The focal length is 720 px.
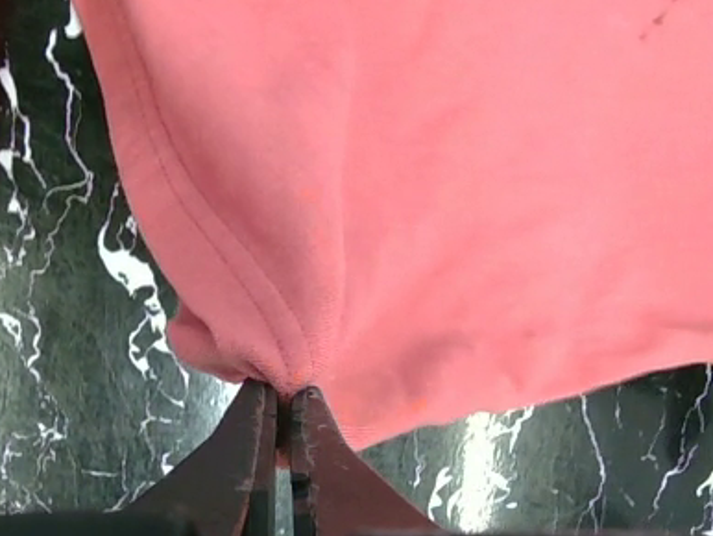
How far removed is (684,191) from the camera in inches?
17.26

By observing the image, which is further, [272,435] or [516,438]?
[516,438]

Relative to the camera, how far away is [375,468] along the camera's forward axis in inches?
14.28

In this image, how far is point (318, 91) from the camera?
0.340m

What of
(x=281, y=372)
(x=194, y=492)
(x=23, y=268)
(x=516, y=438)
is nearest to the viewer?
(x=194, y=492)

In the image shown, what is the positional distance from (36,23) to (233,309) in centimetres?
20.5

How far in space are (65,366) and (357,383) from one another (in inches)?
5.55

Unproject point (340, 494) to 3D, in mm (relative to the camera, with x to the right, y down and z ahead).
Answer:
(-2, 27, 86)

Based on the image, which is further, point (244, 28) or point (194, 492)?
point (244, 28)

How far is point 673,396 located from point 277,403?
0.355 metres

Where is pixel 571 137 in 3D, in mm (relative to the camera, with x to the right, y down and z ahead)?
(118, -72, 414)

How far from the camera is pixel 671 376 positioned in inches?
16.58

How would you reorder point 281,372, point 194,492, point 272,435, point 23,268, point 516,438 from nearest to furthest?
point 194,492, point 272,435, point 281,372, point 23,268, point 516,438

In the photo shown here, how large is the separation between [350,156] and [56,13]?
0.146 m

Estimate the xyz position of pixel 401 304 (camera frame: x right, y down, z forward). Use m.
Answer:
(0.023, 0.019, 0.373)

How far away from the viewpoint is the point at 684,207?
43.8 cm

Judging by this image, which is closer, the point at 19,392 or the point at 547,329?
the point at 19,392

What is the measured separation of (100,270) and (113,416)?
67mm

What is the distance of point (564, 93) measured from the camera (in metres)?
0.412

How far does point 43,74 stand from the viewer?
0.305 m

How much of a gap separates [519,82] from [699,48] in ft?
0.412

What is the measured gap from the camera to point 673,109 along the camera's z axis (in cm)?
43.9

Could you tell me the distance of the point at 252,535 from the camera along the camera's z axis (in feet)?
0.232
